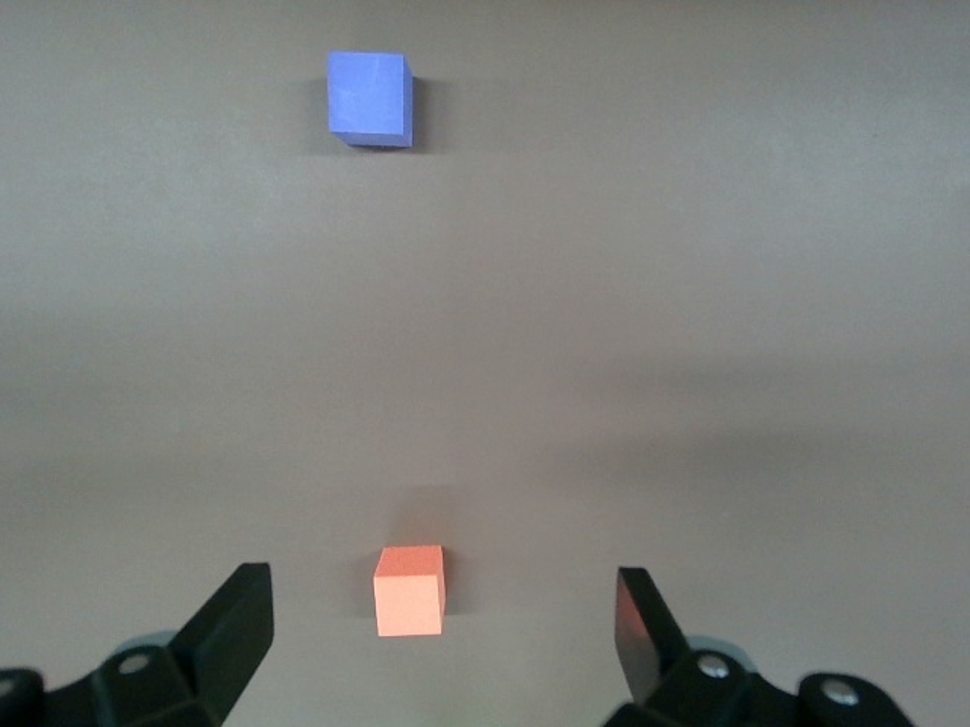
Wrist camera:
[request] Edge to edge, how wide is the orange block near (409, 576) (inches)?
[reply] Probably around 2.6 inches.
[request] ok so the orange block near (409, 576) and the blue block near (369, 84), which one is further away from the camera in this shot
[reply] The orange block is farther.
